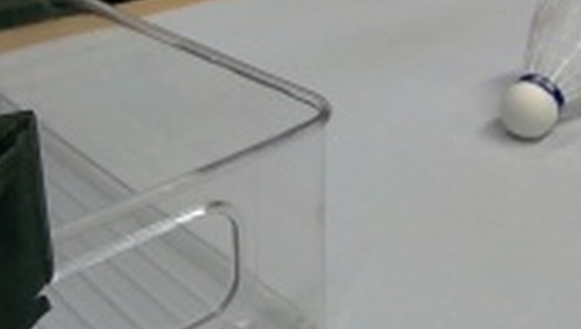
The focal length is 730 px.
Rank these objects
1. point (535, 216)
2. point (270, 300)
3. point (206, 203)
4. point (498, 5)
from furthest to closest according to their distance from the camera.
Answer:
point (498, 5) > point (535, 216) > point (270, 300) > point (206, 203)

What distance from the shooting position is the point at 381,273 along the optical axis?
25.0cm

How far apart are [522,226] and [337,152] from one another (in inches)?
3.51

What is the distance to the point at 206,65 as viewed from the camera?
216 millimetres

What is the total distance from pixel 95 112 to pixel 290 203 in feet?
0.46

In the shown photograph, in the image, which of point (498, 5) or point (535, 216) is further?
point (498, 5)

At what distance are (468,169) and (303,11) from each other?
226mm

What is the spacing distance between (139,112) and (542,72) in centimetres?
18.4

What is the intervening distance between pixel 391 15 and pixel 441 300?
29.1 centimetres

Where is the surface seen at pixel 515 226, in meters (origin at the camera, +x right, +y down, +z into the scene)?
(0.084, 0.023, 0.270)

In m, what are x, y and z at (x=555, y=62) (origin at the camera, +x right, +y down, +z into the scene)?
(0.123, -0.047, 0.328)

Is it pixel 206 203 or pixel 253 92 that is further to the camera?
pixel 253 92

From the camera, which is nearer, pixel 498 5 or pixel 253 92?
pixel 253 92

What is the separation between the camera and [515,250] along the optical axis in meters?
0.26

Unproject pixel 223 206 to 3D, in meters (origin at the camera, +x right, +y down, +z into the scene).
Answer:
(-0.015, 0.009, 0.164)

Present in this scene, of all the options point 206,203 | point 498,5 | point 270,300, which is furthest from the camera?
point 498,5

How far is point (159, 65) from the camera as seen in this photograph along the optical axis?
23.7 cm

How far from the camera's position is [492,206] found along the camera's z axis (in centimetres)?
28.2

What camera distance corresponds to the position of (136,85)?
0.26m

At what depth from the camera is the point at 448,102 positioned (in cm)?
36.6

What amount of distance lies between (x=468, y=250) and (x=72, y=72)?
0.555ft

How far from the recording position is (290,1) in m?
0.52

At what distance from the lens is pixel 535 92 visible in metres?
0.32
